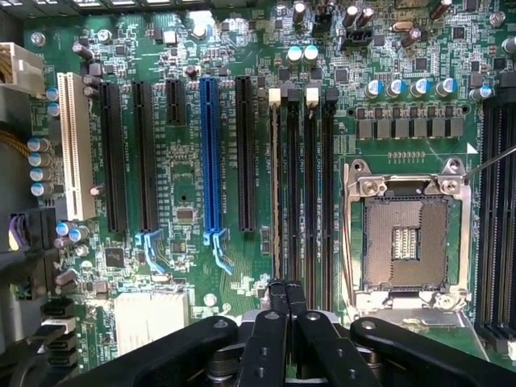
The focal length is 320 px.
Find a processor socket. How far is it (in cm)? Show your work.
Location: (405, 241)
Endpoints: (406, 290), (407, 197)
Size in the image = √((407 − 406)² + (290 − 197)²) = 93 px
Actual size ≈ 5.7 cm
Depth = focal length × actual size / size in the image = 320 × 5.7 / 93 = 19.6 cm
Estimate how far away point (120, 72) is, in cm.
19.1
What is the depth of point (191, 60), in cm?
18.9
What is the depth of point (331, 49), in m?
0.184
